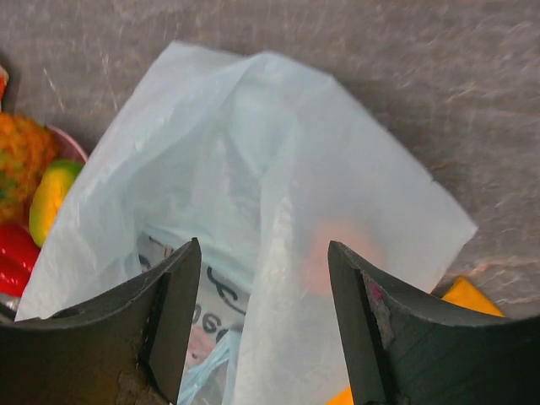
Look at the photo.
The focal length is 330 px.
### From the wrist camera view, how far is the bag at (248, 155) from the fingertips? Measure in cm.
The gap is 13.6 cm.

